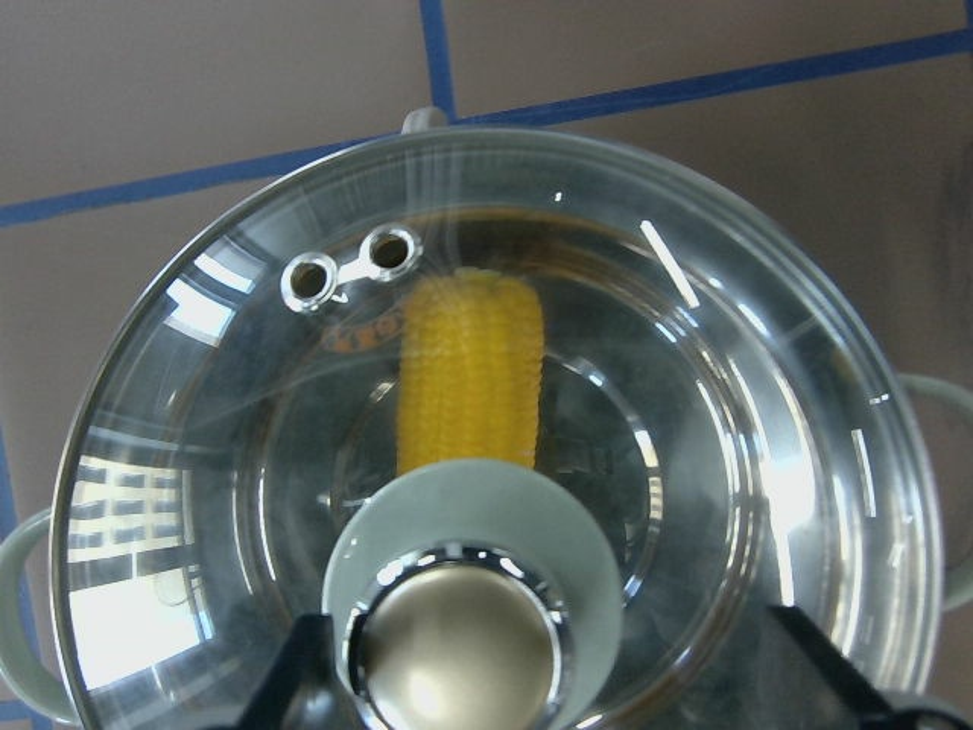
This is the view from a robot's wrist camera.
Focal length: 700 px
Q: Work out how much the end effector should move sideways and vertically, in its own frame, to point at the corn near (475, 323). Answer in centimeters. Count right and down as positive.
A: -1.7, -6.6
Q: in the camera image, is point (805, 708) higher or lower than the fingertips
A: Lower.
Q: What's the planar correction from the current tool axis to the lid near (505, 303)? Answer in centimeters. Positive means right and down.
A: -0.7, -7.2
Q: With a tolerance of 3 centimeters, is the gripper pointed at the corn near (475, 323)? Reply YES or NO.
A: NO.
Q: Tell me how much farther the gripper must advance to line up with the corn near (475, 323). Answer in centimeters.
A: 7.2
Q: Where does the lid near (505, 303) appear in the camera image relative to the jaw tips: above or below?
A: Above.
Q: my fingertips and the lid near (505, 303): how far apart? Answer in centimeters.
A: 10.4
